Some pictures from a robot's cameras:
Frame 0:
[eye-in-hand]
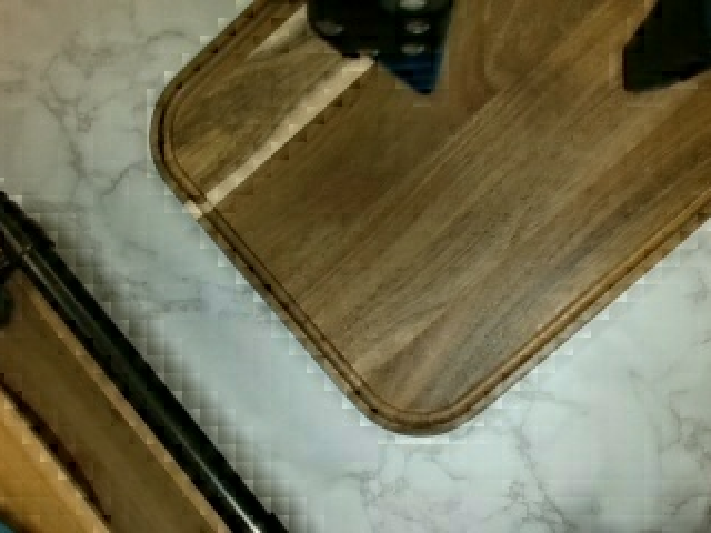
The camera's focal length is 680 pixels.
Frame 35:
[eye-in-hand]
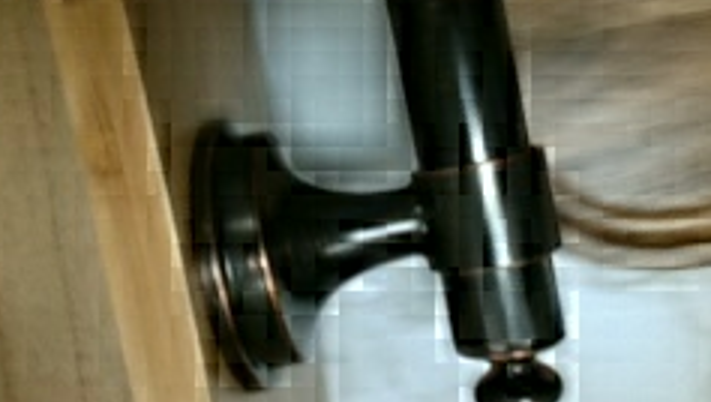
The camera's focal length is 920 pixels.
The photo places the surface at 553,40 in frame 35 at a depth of 0.23 meters.
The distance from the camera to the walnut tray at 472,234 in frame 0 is 0.44 meters.
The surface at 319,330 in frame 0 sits 0.46 meters from the camera.
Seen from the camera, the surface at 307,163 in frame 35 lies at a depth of 0.26 meters.
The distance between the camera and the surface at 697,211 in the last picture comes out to 0.23 meters.
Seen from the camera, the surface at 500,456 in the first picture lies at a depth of 0.45 meters.
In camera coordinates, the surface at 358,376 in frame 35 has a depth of 0.26 meters.
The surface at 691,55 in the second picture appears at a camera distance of 0.23 meters.
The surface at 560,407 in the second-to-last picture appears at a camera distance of 0.44 meters.
